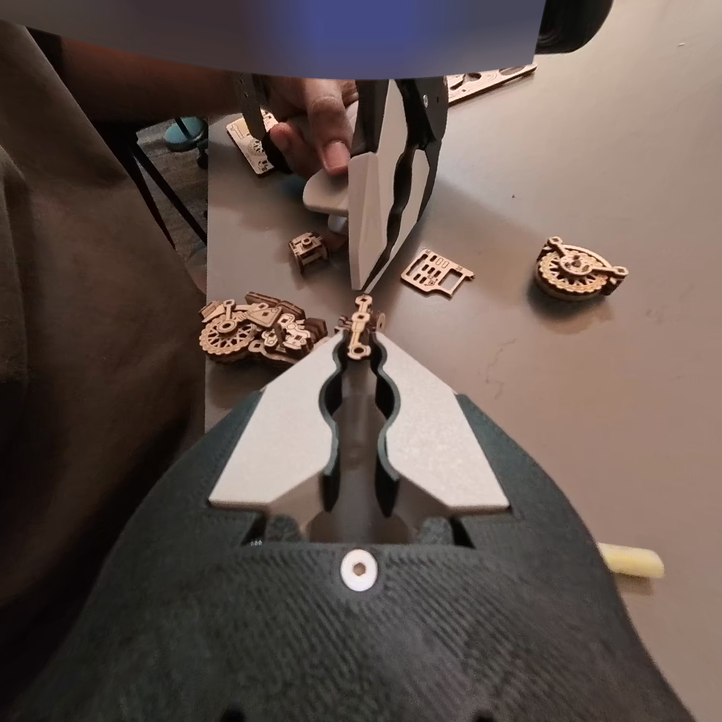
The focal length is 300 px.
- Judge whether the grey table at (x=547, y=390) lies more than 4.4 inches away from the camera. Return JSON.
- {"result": true}
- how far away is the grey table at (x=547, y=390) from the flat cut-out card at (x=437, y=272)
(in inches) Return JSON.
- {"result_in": 3.7}
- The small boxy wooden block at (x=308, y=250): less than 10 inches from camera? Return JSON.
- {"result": true}
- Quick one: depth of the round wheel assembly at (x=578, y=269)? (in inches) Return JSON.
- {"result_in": 6.4}
